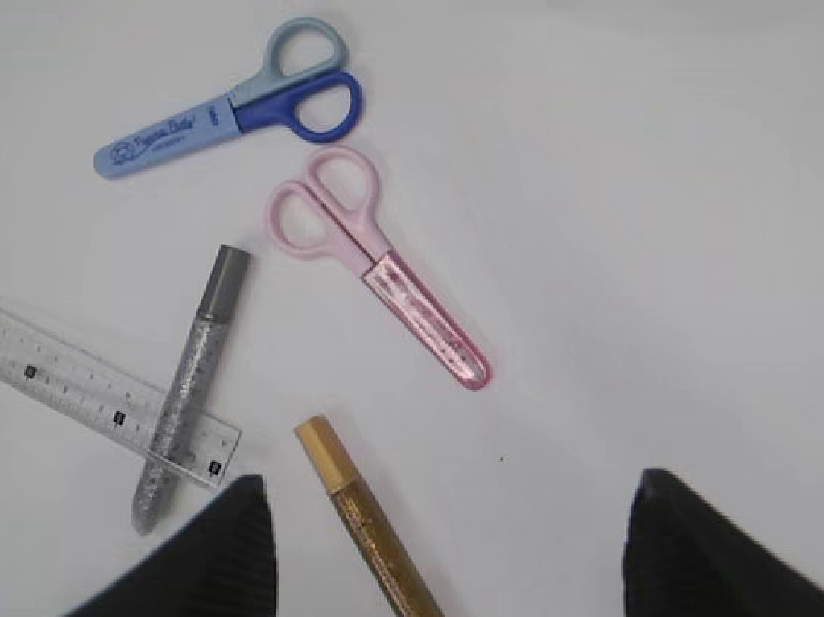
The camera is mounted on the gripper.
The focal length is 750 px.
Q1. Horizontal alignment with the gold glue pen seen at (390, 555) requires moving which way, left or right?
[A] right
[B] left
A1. [B] left

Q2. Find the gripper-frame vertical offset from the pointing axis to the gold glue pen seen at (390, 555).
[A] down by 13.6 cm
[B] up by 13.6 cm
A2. [A] down by 13.6 cm

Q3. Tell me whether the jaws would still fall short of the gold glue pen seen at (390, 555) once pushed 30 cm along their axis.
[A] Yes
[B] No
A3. [B] No

